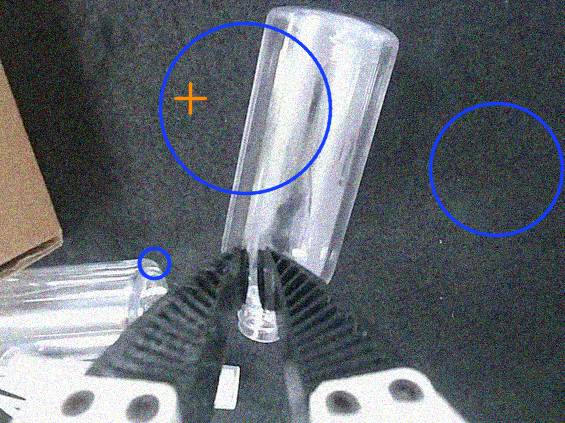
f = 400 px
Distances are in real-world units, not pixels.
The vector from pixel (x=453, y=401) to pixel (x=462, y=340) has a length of 3cm.
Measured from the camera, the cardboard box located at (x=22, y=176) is 15cm away.
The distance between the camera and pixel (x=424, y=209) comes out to 16cm.
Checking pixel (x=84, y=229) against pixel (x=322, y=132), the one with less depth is pixel (x=322, y=132).
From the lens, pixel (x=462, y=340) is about 17cm away.
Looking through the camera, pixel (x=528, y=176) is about 15cm away.
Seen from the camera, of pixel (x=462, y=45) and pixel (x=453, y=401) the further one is pixel (x=453, y=401).
